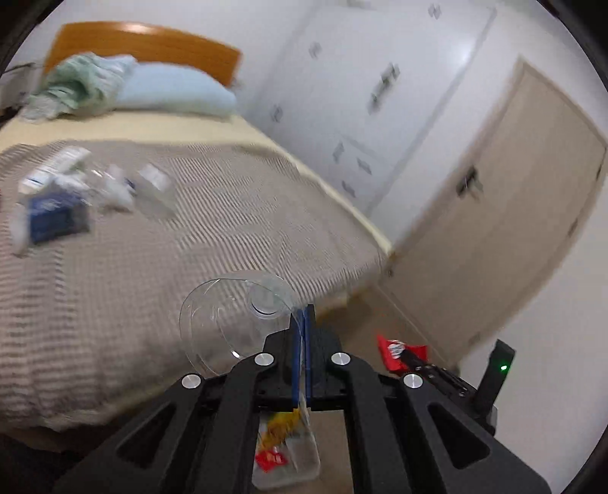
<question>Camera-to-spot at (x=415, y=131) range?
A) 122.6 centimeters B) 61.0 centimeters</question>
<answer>A)</answer>
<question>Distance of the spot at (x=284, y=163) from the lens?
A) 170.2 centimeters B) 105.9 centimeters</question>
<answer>B)</answer>
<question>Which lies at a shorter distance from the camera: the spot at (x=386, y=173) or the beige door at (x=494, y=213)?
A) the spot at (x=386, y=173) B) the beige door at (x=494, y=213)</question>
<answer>B)</answer>
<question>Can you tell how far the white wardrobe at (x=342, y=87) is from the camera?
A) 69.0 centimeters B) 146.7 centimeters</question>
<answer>B)</answer>
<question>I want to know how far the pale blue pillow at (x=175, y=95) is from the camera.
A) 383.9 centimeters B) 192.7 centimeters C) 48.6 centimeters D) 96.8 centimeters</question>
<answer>D)</answer>
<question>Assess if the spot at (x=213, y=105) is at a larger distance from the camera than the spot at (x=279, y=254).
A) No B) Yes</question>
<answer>B)</answer>
